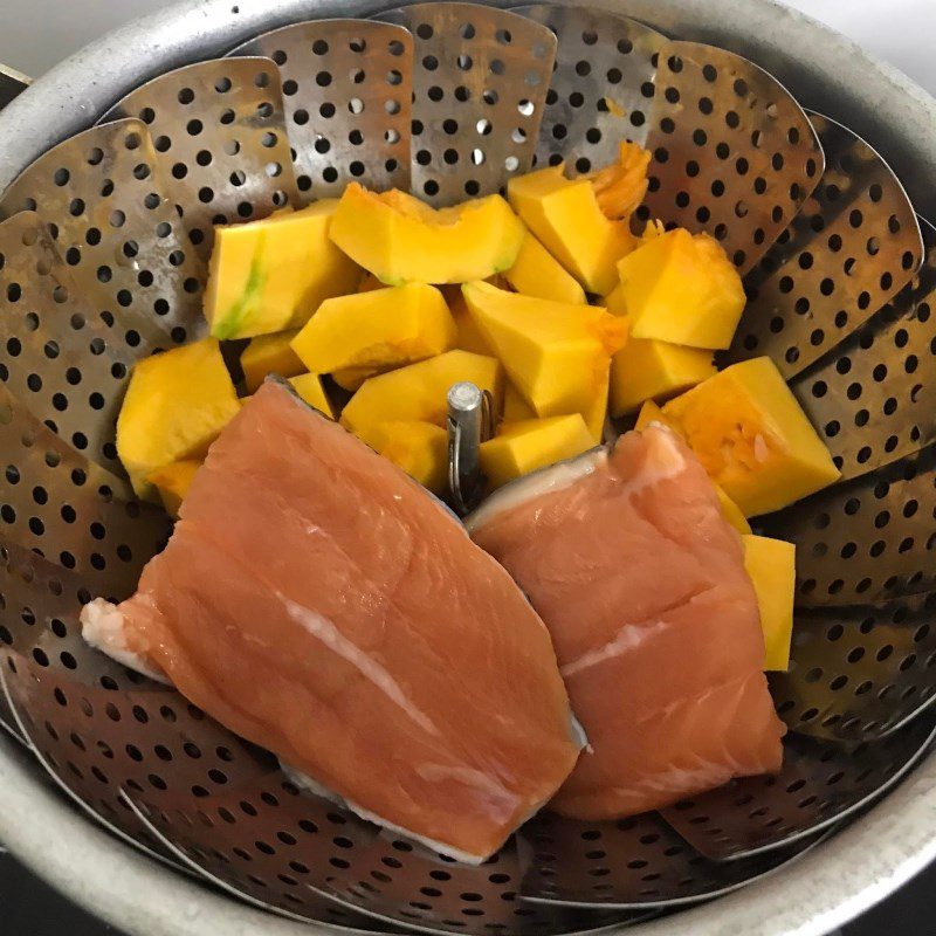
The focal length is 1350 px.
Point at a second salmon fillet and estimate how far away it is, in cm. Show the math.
Position in the image: (352, 632)
Opposite edges: (191, 491), (545, 800)
Span in pixels = sqrt((545 - 191)**2 + (800 - 491)**2) = 470 px
Actual span ~ 11.0 cm
Distance from the camera = focal length * actual span / span in pixels = 1350 * 11.0 / 470 = 31.6 cm
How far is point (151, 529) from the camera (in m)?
0.363
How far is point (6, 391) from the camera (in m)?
0.331
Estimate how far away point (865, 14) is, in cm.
40.4
